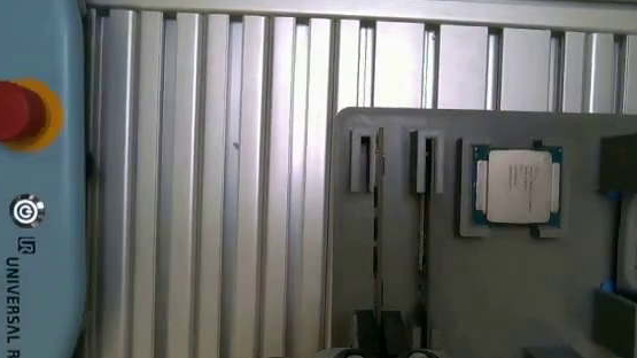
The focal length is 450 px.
1. If the camera were centred on the red button @ (10, 110) and should pan to centre the square silver processor chip @ (520, 176), which pan direction would be an error, right or left?
Left
2. From the camera's spot, on which side of the square silver processor chip @ (520, 176) should I tell someone to look for the red button @ (10, 110), right or left?
Left
3. Trimming the image upward from its lower edge, which of the red button @ (10, 110) or the square silver processor chip @ (520, 176) is the first to be trimmed off?
The square silver processor chip
